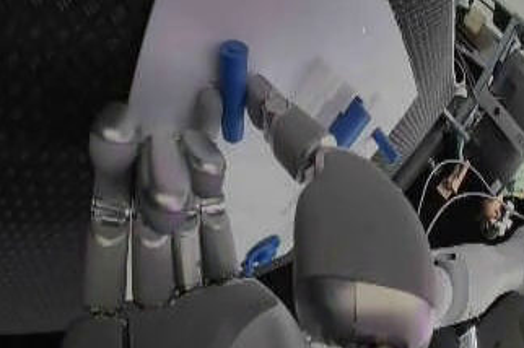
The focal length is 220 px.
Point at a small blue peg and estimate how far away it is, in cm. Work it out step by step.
Location: (235, 88)
Endpoints: (233, 39), (233, 143)
Size in pixels = 143 - 39 = 104 px
Real size ~ 5.5 cm
Distance = focal length * real size / size in pixels = 220 * 5.5 / 104 = 11.6 cm
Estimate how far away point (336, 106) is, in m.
0.19
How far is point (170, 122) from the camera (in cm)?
12.0
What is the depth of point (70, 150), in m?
0.10
